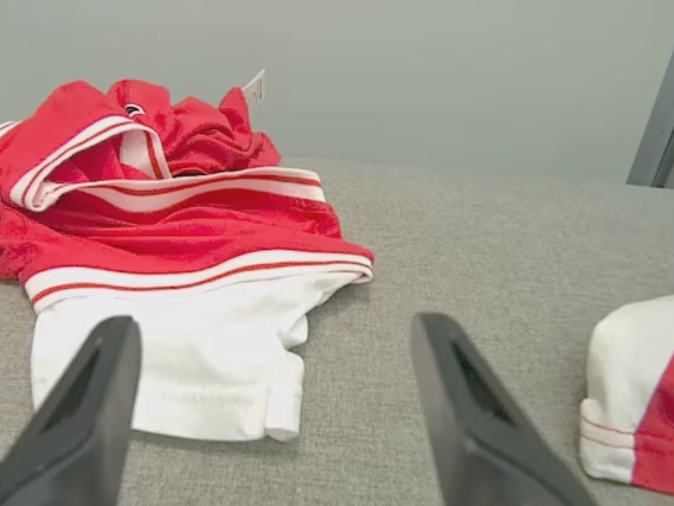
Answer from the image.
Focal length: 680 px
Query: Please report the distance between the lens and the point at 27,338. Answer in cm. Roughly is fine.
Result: Approximately 27 cm.
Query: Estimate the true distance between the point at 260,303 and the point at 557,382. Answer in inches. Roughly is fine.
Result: Approximately 5 in.
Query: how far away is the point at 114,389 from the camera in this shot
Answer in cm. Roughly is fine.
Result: Approximately 9 cm.
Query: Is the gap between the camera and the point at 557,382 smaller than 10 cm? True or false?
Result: False.
